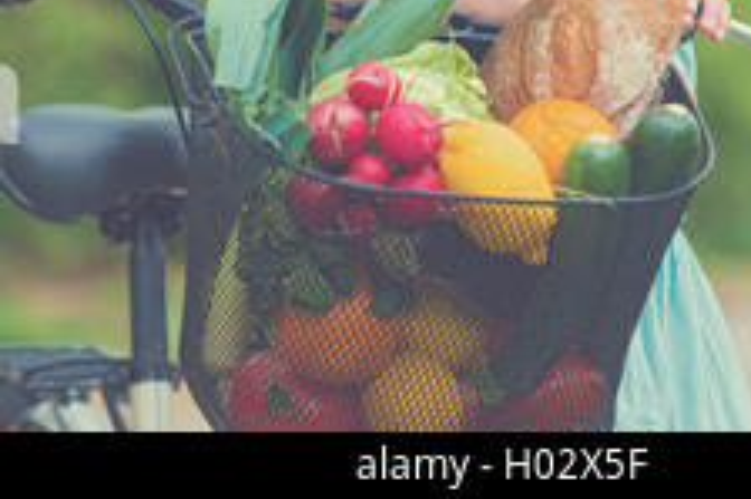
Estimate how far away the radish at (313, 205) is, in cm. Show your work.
Opposite edges: (315, 178), (315, 229)
Actual span ≈ 2.7 cm
Apparent span = 229 − 178 = 51 px
Focal length ≈ 5930 px
Distance = focal length × actual span / apparent span = 5930 × 2.7 / 51 = 313.9 cm
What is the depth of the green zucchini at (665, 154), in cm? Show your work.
Opposite edges: (666, 104), (665, 192)
Actual span ≈ 4.8 cm
Apparent span = √((666 − 665)² + (192 − 104)²) = 88 px
Distance = focal length × actual span / apparent span = 5930 × 4.8 / 88 = 323.5 cm
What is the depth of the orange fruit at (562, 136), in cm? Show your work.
Opposite edges: (549, 180), (614, 127)
Actual span ≈ 4.6 cm
Apparent span = √((614 − 549)² + (180 − 127)²) = 84 px
Distance = focal length × actual span / apparent span = 5930 × 4.6 / 84 = 324.7 cm
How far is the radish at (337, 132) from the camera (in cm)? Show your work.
Opposite edges: (337, 94), (337, 170)
Actual span ≈ 4.1 cm
Apparent span = 170 − 94 = 76 px
Distance = focal length × actual span / apparent span = 5930 × 4.1 / 76 = 319.9 cm
